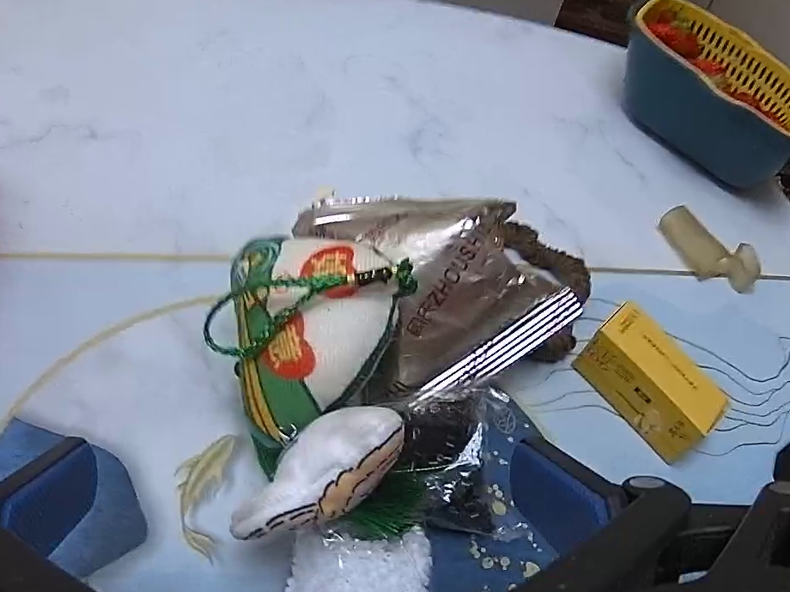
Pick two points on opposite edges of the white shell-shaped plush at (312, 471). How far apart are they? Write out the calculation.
Physical span ≈ 2.5 cm
Endpoints: (285, 449), (355, 505)
Span in pixels = √((355 - 285)² + (505 - 449)²) = 90 px
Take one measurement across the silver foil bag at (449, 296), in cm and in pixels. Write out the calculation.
Physical span ≈ 7.3 cm
Endpoints: (404, 198), (482, 365)
Span in pixels = √((482 - 404)² + (365 - 198)²) = 184 px
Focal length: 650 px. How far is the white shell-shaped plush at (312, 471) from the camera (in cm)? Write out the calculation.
Distance from the camera = focal length · physical span / span in pixels = 650 · 2.5 / 90 = 18.1 cm
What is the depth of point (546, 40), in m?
0.498
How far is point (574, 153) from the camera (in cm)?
39.5
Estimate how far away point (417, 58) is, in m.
0.435
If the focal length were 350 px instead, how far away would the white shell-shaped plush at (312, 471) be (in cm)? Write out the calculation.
Distance from the camera = focal length · physical span / span in pixels = 350 · 2.5 / 90 = 9.7 cm
